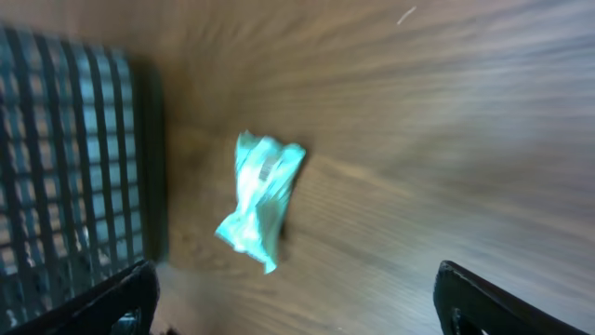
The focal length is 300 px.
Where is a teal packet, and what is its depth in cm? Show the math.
Location: (267, 161)
Endpoints: (244, 252), (273, 139)
Span in the image = √((273 − 244)² + (252 − 139)²) = 117 px
Physical span ≈ 11.3 cm
Distance = focal length × physical span / span in the image = 300 × 11.3 / 117 = 29.0 cm
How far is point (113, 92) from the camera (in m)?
0.375
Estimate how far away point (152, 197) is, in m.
0.454
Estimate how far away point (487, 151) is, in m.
0.191
